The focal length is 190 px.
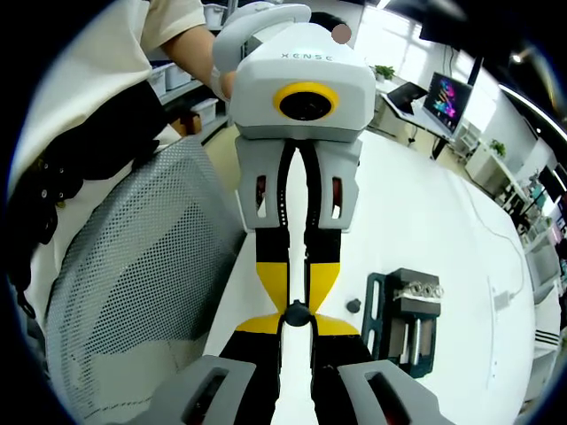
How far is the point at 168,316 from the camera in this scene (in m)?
0.176

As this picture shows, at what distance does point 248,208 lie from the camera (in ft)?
0.390

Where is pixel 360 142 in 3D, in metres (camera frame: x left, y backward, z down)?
(-0.047, -0.115, -0.057)

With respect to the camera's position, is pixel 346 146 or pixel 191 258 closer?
pixel 346 146

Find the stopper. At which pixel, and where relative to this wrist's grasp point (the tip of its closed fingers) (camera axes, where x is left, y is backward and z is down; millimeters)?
[297,312], offset (1, 6, -2)

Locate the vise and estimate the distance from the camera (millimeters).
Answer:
(403, 327), 183 millimeters

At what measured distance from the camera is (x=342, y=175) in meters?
0.117

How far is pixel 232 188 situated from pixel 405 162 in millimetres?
1234

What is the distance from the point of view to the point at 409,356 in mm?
158

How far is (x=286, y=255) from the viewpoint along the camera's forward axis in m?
0.121

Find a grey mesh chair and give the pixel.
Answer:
(134, 266)

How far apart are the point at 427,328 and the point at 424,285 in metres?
0.067

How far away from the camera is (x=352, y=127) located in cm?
8.9

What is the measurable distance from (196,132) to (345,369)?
199.1cm

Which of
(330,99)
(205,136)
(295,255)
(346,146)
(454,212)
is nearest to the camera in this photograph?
(330,99)

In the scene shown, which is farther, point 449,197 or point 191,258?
point 449,197

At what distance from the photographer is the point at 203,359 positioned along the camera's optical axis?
0.049 m

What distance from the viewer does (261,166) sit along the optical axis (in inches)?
4.55

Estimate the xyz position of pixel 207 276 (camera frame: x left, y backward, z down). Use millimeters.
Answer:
(120, -239, 73)

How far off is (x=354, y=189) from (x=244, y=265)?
0.590 feet
